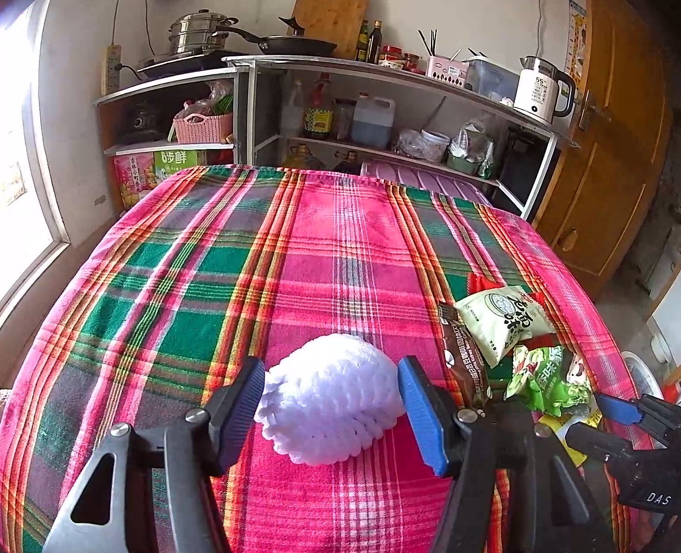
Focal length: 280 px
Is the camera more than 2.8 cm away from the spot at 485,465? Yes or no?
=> Yes.
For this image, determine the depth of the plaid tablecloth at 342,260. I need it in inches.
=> 9.0 in.
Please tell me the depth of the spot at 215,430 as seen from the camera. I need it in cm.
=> 6.3 cm.
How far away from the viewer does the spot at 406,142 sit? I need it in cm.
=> 99.7 cm.
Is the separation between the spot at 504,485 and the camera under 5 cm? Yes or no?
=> No.
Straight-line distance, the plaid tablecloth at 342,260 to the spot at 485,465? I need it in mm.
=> 192 mm.
